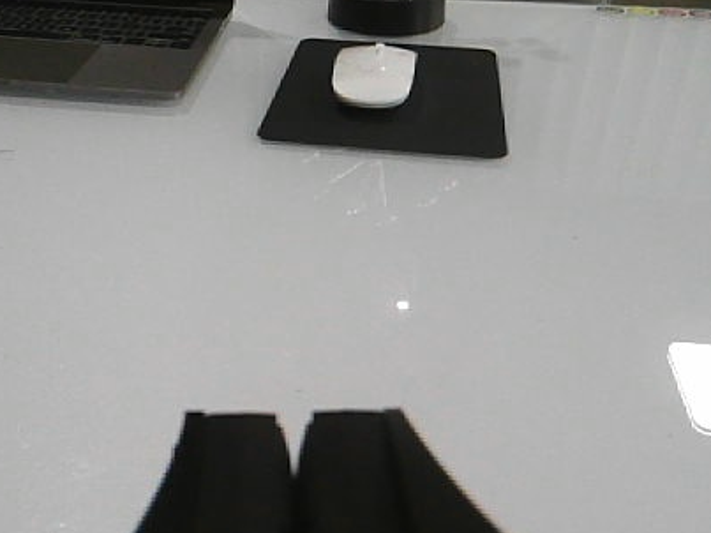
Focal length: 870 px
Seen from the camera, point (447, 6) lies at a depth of 849 millimeters.
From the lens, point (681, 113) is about 647 millimeters away.
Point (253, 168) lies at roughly 539 millimeters from the camera.
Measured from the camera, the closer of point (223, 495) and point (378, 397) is point (223, 495).
